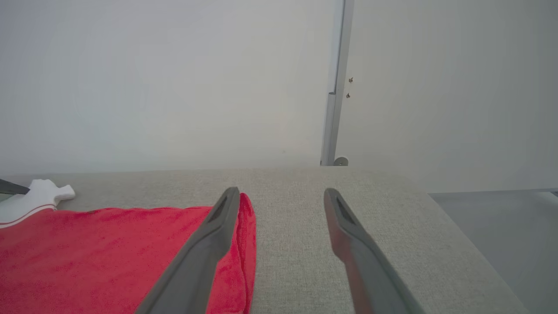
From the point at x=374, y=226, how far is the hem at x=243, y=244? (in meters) It comes to 0.162 m.
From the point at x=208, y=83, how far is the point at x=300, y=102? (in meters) It comes to 0.212 m.
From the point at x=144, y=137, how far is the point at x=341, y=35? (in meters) It comes to 0.509 m.
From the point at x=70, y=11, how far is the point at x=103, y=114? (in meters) It comes to 0.209 m.
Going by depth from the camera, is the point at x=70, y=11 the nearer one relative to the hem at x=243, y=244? no
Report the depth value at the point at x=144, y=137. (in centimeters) Approximately 52.2 cm.
